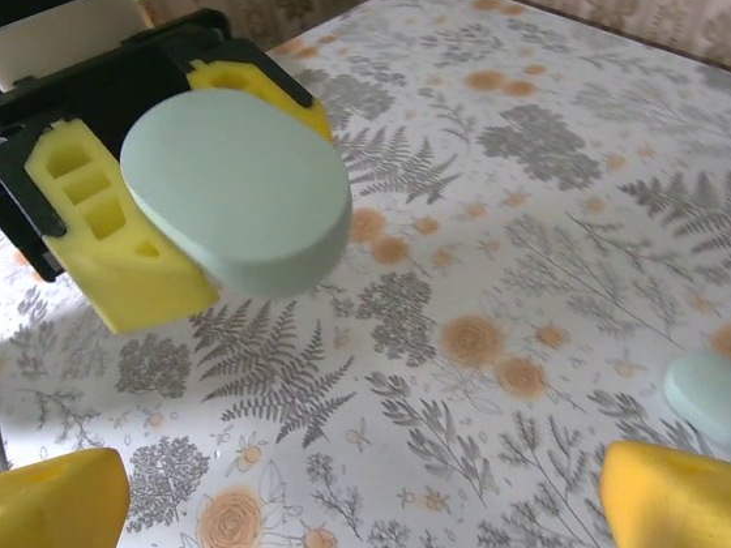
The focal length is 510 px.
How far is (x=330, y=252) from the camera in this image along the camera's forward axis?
112mm

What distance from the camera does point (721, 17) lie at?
1.625 feet

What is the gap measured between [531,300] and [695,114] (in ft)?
0.87

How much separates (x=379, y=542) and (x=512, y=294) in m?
0.19

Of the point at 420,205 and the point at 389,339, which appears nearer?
the point at 389,339

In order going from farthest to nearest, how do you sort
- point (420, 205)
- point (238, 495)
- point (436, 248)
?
point (420, 205)
point (436, 248)
point (238, 495)

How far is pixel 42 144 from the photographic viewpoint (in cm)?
13.2

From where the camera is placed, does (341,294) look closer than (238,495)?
No

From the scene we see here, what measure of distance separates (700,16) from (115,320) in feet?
2.01

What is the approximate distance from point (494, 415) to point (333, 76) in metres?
0.45

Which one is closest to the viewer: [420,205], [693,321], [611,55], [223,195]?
[223,195]

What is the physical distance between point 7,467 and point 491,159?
18.11 inches

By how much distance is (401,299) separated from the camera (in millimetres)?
390

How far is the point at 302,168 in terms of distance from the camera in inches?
4.53

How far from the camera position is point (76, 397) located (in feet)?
1.25

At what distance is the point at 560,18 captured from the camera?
24.05 inches

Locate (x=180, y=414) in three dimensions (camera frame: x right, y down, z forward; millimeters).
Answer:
(-131, 99, 358)

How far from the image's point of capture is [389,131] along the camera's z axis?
0.53m

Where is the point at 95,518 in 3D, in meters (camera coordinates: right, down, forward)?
(-0.045, 0.041, 0.084)

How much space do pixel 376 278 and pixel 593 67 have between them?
347mm

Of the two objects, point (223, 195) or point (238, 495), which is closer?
point (223, 195)

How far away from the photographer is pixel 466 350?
0.35m

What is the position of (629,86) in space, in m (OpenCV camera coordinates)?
(0.263, -0.187, 0.508)
